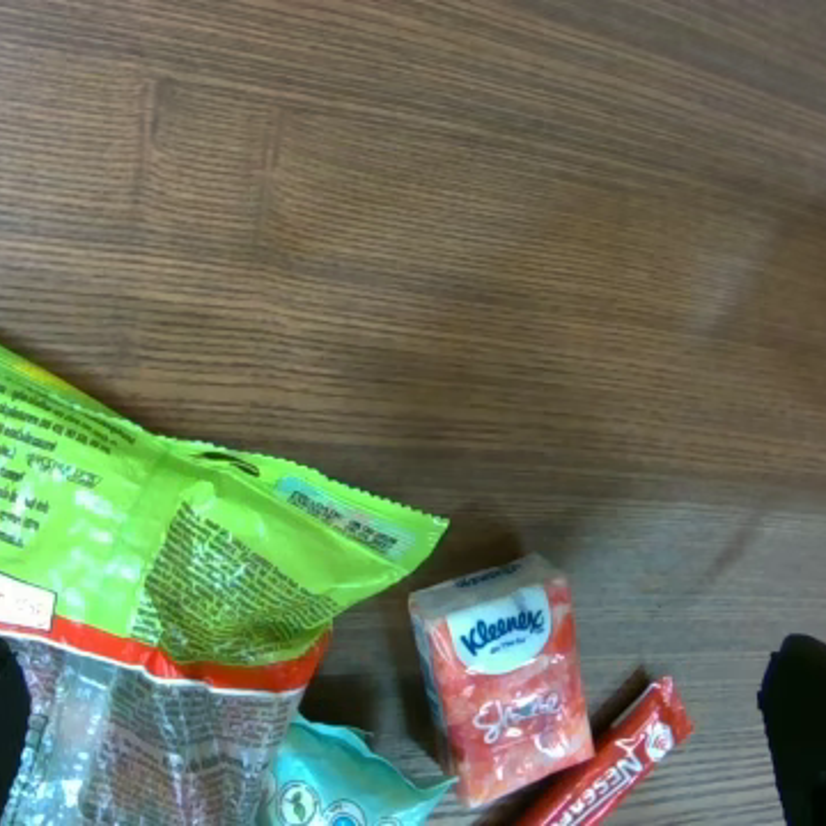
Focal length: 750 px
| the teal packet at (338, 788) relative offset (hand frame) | left 0.7 inches / down 5.3 inches / forward 3.4 inches |
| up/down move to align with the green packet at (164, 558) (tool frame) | down 1.7 inches |
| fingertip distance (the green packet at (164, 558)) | 4.2 inches |
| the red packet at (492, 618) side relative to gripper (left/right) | right |
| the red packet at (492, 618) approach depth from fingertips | 4.7 inches |
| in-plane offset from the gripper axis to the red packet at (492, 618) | right 1.2 inches / down 3.7 inches |
